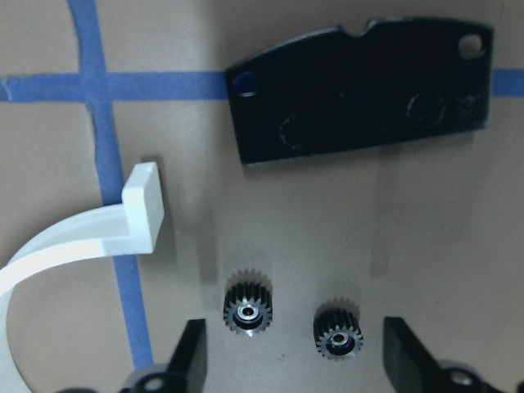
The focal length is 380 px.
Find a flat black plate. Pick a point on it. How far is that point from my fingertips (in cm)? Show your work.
Where the fingertips would meet: pixel (293, 334), depth ~ 16.0 cm
Flat black plate: pixel (360, 91), depth ~ 12.9 cm
Ahead = object depth - fingertip depth = 12.9 - 16.0 = -3.1 cm
Right of the fingertips ~ 2.0 cm
Down from the fingertips ~ -9.4 cm
Total distance = sqrt(ahead**2 + right**2 + down**2) = sqrt((-3.1)**2 + 2.0**2 + (-9.4)**2) = 10.1 cm
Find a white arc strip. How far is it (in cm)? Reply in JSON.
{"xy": [74, 238], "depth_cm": 13.8}
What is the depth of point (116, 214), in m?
0.148
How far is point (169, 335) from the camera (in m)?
0.182
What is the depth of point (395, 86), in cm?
12.9
